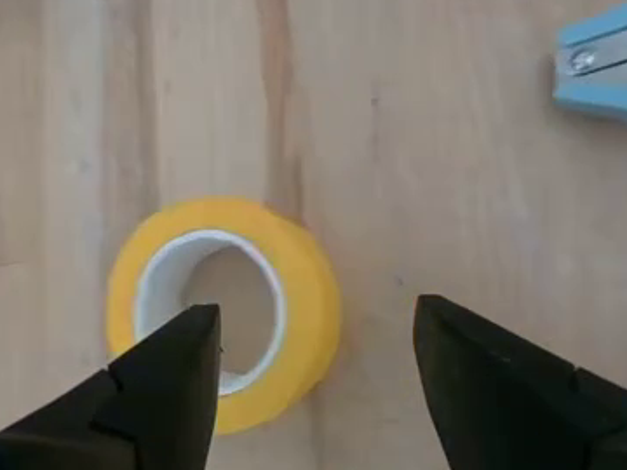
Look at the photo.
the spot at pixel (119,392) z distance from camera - 6.6 centimeters.
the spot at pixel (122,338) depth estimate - 15.0 centimeters.
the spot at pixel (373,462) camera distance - 15.4 centimeters.
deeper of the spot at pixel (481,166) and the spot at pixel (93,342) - The spot at pixel (93,342).
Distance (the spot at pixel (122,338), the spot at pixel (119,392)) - 9.0 centimeters.
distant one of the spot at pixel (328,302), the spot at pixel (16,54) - The spot at pixel (16,54).
